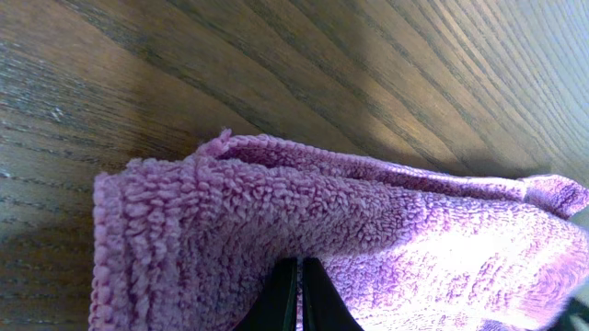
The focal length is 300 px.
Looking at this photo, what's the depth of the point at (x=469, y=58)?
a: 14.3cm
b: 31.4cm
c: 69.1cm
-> a
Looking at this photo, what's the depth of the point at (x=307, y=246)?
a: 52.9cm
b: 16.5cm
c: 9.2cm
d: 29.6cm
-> c
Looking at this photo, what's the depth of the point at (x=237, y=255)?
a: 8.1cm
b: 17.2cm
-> a
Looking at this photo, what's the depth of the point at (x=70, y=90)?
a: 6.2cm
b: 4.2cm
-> a
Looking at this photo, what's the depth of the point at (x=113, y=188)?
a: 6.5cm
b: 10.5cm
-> a
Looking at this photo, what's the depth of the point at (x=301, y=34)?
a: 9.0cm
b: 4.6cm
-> a
